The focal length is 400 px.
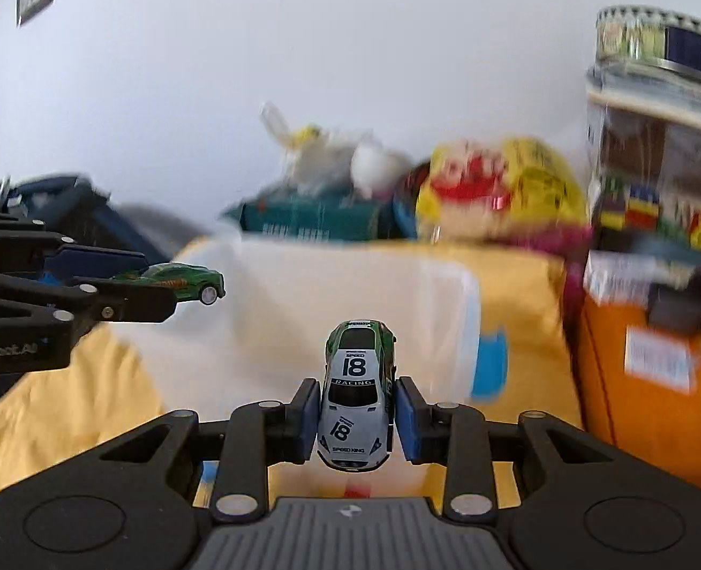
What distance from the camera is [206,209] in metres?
0.98

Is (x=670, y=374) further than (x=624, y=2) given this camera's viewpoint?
No

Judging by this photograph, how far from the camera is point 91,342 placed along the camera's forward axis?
436 mm

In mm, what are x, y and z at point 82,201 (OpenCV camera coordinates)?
(-546, -174, 669)

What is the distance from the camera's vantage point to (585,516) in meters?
0.05

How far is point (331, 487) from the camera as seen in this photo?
283mm

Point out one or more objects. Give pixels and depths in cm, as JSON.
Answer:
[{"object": "white plastic bin", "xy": [361, 282], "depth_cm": 37.6}]

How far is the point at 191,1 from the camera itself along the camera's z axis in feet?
2.33

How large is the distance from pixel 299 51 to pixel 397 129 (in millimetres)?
262

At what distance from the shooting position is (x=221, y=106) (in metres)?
0.82

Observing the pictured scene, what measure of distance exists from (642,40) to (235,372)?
21.07 inches

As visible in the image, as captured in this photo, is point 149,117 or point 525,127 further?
point 149,117

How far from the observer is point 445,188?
1.729 feet

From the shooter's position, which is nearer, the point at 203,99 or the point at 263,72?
the point at 263,72

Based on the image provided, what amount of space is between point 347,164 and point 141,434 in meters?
0.69

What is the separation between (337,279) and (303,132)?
0.39 metres

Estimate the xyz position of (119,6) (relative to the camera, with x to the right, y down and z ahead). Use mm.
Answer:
(-631, -761, 748)

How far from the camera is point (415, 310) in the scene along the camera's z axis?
371 millimetres
